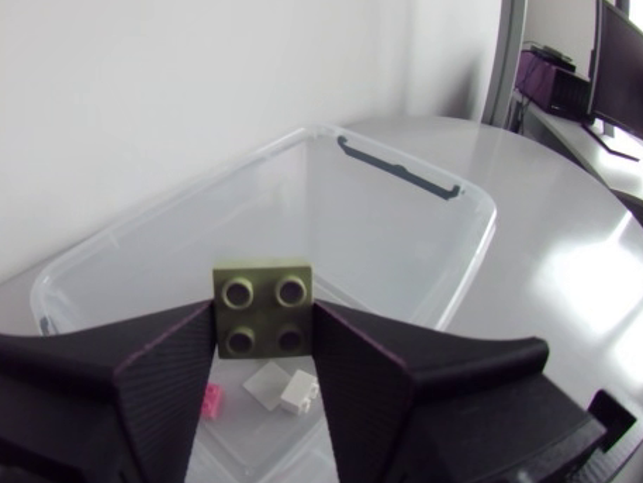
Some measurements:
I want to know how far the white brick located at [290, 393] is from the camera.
25.0 centimetres.
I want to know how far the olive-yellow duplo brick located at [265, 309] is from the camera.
10.1 centimetres.
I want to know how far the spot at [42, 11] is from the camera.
18.9 centimetres.
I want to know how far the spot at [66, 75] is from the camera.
26.4 centimetres.
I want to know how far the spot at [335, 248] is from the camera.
35.2 centimetres.
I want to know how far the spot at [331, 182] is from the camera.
30.9 centimetres.
